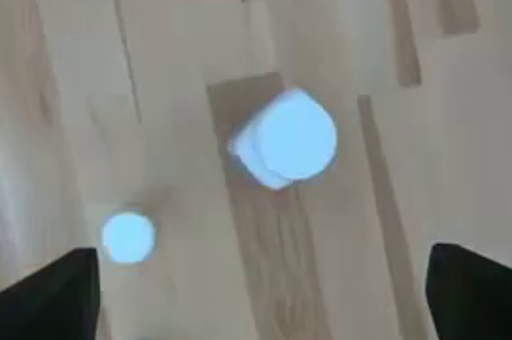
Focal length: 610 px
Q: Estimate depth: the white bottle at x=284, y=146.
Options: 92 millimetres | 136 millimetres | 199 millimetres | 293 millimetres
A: 293 millimetres
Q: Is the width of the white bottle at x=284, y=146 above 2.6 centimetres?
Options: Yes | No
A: Yes
